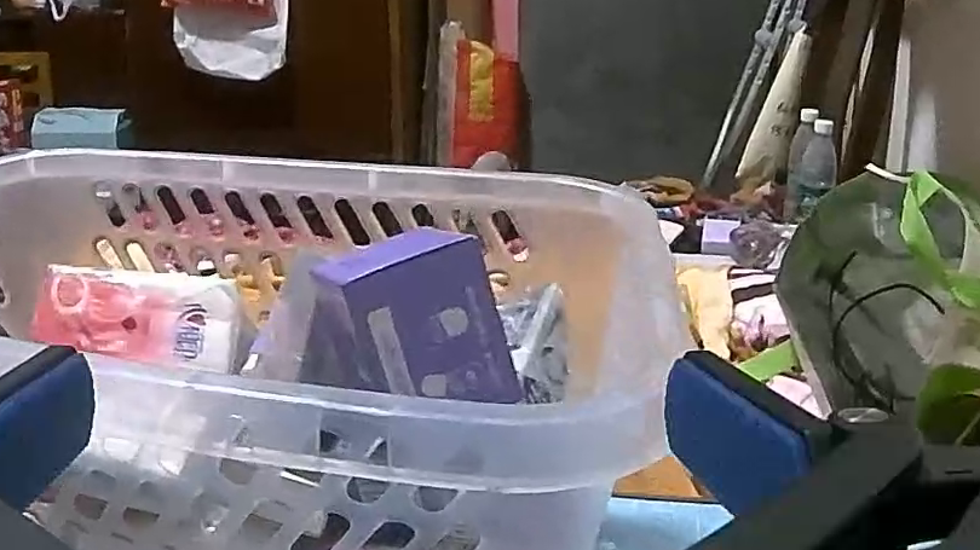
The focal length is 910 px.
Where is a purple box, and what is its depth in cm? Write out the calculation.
Location: (403, 314)
Edge pixels: (315, 303), (499, 319)
Span in the image = √((499 − 315)² + (319 − 303)²) = 185 px
Actual span ≈ 4.8 cm
Distance = focal length × actual span ÷ span in the image = 910 × 4.8 ÷ 185 = 23.6 cm
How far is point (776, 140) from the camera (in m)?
1.62
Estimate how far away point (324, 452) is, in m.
0.19
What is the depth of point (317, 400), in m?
0.19
